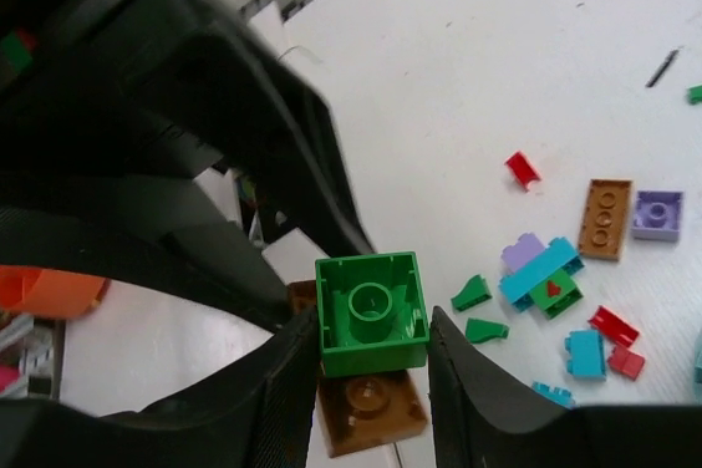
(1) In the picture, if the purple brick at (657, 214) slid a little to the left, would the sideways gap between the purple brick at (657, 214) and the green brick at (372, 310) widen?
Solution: No
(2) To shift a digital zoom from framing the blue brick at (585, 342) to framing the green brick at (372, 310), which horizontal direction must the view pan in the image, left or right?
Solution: Left
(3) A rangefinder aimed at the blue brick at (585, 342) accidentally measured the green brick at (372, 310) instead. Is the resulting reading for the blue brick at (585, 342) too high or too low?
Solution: Too low
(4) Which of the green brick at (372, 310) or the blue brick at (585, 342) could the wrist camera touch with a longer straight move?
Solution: The blue brick
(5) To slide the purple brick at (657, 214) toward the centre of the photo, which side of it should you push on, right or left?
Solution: Right
